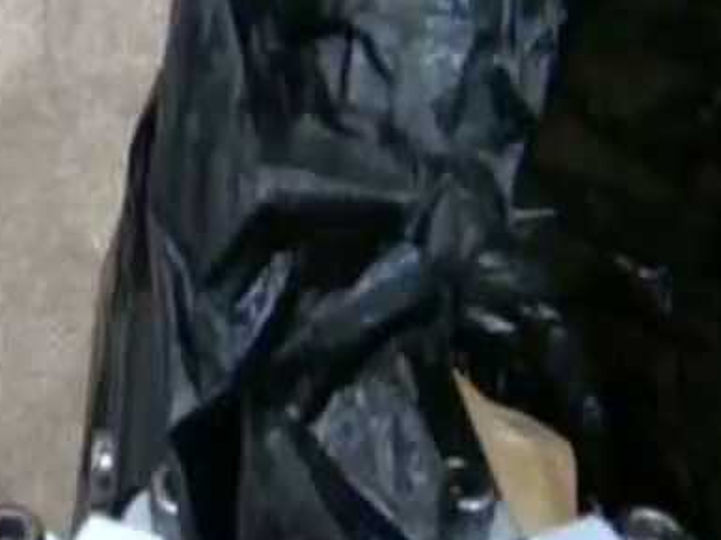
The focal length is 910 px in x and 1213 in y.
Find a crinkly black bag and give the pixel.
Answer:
[405,168]

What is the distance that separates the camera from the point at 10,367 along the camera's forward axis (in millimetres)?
428

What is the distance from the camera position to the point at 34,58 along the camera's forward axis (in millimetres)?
520

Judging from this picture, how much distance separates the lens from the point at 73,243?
18.53 inches

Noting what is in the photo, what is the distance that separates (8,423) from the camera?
41.5cm

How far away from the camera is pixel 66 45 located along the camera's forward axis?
1.742 ft
